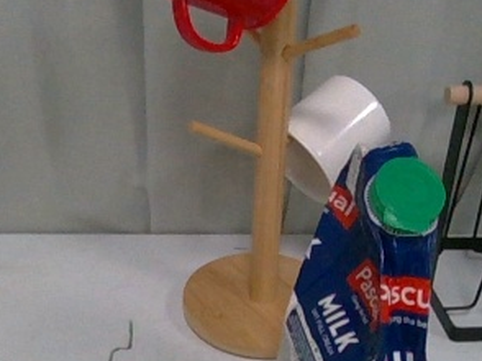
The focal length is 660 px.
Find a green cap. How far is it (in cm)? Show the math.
Location: (405, 192)
Edges: (380, 169), (433, 222)
Apparent span = √((433 − 380)² + (222 − 169)²) = 75 px
Actual span ≈ 3.0 cm
Distance = focal length × actual span / apparent span = 660 × 3.0 / 75 = 26.4 cm
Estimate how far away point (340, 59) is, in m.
0.497
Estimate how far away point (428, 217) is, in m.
0.261
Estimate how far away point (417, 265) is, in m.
0.268
